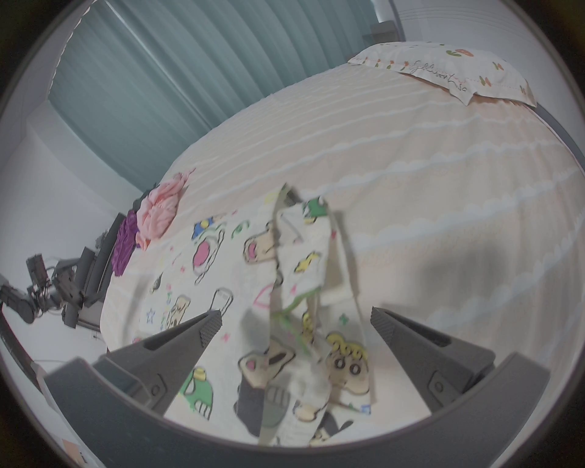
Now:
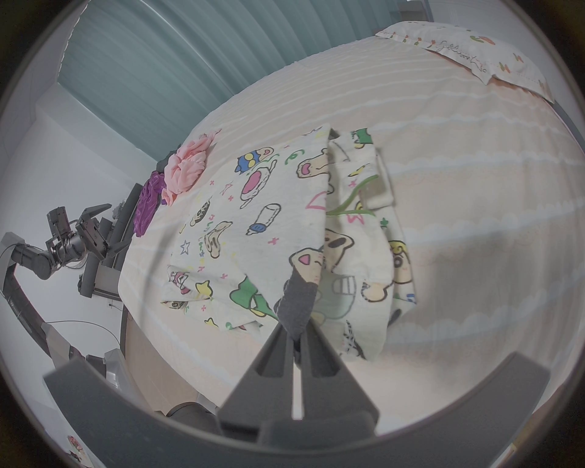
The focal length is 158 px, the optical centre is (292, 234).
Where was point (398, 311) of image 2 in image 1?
[350, 422]
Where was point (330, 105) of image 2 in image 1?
[296, 150]
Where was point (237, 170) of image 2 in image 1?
[193, 236]
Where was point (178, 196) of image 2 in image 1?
[151, 242]
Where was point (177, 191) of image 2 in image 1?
[149, 237]
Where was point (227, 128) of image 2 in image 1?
[200, 168]
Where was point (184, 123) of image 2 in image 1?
[166, 154]
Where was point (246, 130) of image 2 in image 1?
[215, 175]
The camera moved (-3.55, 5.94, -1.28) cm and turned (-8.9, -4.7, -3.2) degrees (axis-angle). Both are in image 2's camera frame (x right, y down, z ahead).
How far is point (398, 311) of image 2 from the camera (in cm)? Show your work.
Same point in image 1: (350, 422)
Lens distortion: too large to triangulate
Depth ≈ 8.7 cm
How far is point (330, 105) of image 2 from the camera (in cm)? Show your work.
Same point in image 1: (296, 150)
Lens distortion: too large to triangulate
Depth ≈ 23.9 cm
